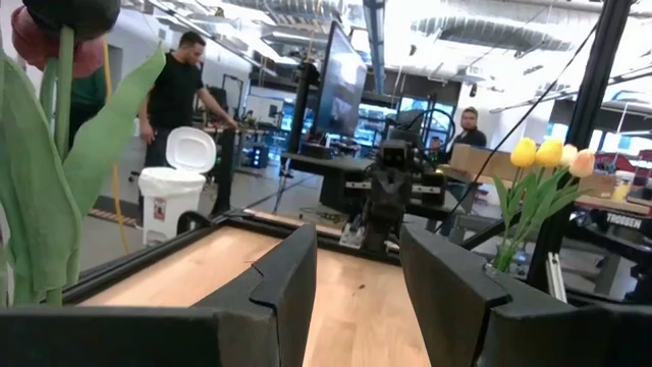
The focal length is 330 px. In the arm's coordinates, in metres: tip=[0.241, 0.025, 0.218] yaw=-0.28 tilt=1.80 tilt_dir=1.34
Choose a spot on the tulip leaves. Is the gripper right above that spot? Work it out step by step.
Tulip leaves: pixel (41, 194)
Where the gripper would land: below the picture
Error right in the picture ≈ -0.117 m
Error up in the picture ≈ 0.012 m
Picture right, in the arm's axes = (cos(yaw), sin(yaw)) = (cos(-0.28), sin(-0.28)) = (0.961, -0.276)
Picture up, in the arm's axes = (-sin(yaw), cos(yaw)) = (0.276, 0.961)
Move = error right * picture right + error up * picture up = -0.117 * (0.961, -0.276) + 0.012 * (0.276, 0.961) = (-0.109, 0.044) m
New position = tip + move = (0.241, 0.025) + (-0.109, 0.044) = (0.132, 0.069) m
Distance to move = sqrt((-0.109)^2 + 0.044^2) = 0.118 m
Lined up (within 0.02 m)? 0.118 >= 0.02, so no
